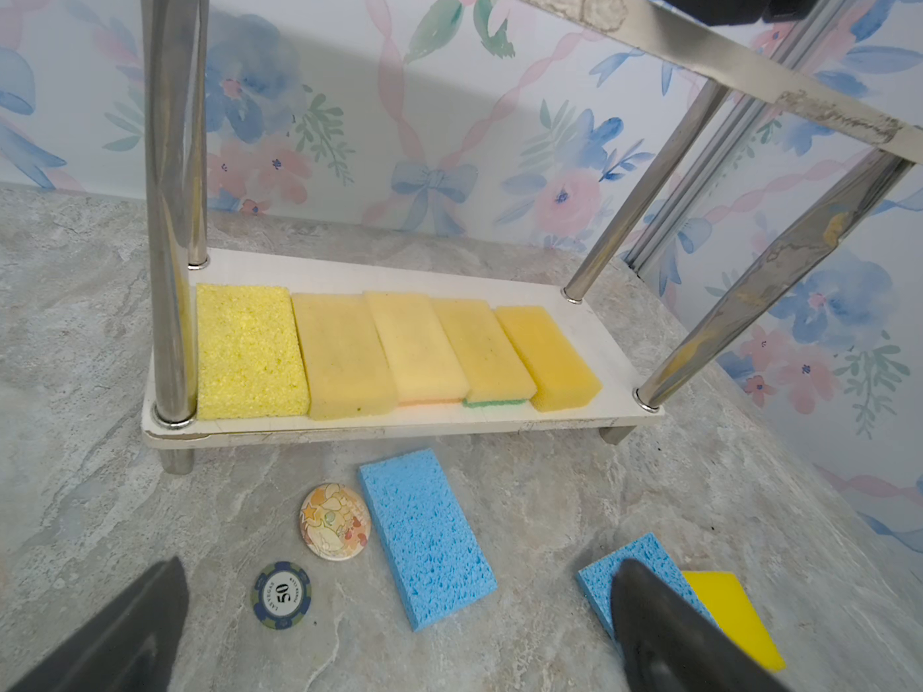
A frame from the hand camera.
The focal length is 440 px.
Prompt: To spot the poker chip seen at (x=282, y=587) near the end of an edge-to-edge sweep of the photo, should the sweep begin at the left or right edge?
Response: right

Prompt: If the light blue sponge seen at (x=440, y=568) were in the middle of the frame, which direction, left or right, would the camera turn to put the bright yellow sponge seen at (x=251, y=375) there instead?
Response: left

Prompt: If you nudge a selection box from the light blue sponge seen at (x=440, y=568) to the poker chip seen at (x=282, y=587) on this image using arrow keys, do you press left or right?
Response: left

